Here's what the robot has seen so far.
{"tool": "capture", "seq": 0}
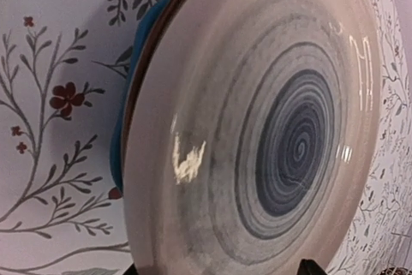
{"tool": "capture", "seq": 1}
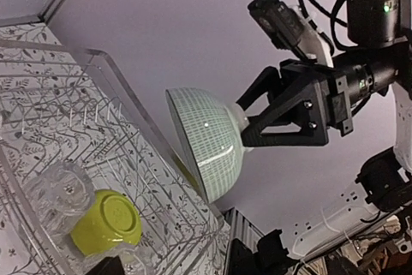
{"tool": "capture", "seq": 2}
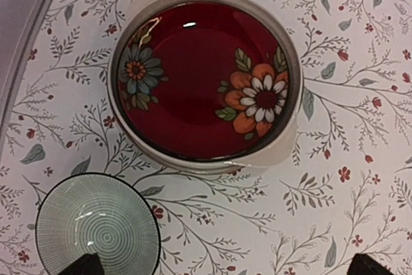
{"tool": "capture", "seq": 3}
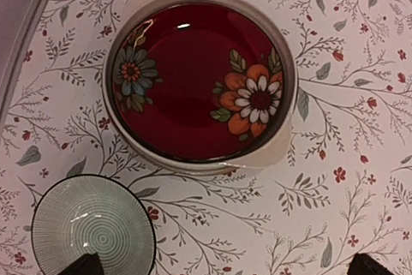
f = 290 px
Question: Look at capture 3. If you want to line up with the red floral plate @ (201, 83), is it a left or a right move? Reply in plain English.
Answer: With respect to the fingers, the red floral plate @ (201, 83) is located on the left.

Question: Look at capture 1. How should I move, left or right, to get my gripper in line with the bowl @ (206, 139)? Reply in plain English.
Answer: To reach the bowl @ (206, 139), the hand has to go left.

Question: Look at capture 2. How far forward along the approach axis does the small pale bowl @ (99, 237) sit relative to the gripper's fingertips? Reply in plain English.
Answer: Depth-wise, along the approach, the small pale bowl @ (99, 237) lies in front of the fingers by 11.8 centimetres.

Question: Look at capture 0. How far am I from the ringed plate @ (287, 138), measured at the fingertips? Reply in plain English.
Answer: The gap between the jaw tips and the ringed plate @ (287, 138) is about 6.6 centimetres.

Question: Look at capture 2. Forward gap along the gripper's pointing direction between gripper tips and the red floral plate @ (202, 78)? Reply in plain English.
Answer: Depth-wise, along the approach, the red floral plate @ (202, 78) lies in front of the fingers by 19.8 centimetres.

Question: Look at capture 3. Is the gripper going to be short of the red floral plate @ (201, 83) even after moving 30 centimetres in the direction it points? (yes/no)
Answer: No.

